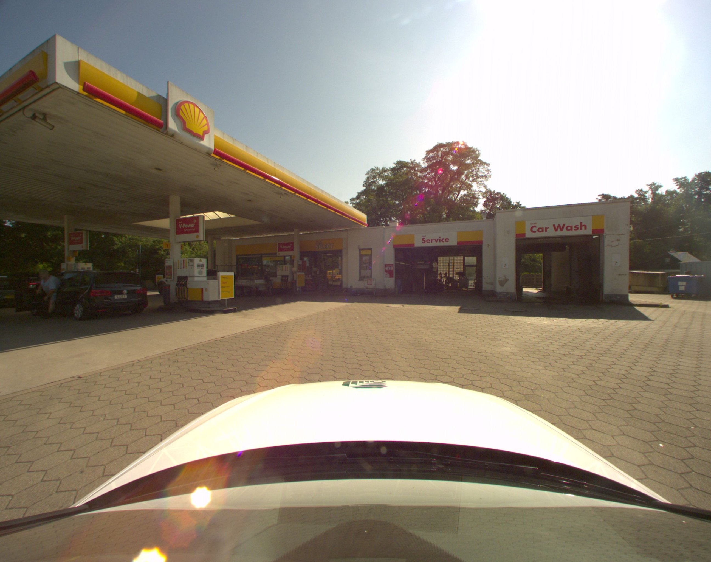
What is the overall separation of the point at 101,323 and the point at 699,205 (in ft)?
357

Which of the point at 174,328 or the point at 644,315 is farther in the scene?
the point at 644,315

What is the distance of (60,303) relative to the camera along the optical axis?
9112mm

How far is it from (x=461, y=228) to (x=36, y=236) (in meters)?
39.5

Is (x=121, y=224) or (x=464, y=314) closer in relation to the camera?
(x=464, y=314)

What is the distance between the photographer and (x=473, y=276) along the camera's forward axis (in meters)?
24.3

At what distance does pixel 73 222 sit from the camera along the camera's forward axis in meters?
14.9

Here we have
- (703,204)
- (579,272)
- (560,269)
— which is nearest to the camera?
(579,272)

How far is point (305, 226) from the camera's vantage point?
1907 centimetres

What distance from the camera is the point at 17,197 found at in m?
12.0

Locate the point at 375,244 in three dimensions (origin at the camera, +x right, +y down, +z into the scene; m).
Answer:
(1.05, -2.34, 18.00)

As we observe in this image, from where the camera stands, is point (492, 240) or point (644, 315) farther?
point (492, 240)

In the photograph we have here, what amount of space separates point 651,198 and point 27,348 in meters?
114

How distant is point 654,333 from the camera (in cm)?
559

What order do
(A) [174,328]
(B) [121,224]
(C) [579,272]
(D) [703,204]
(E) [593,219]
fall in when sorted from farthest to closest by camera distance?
(D) [703,204], (B) [121,224], (C) [579,272], (E) [593,219], (A) [174,328]

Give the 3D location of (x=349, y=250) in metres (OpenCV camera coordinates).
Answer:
(-0.74, -2.02, 18.79)

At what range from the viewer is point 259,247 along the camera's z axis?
22.2 m

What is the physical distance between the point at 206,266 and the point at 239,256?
13.3m

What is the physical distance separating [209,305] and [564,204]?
16.1 metres

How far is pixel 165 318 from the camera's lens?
8.02 meters

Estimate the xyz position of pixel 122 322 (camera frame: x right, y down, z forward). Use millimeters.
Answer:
(-6667, 1196, 7455)

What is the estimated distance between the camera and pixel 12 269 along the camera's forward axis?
27093mm

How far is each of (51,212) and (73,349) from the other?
15847mm
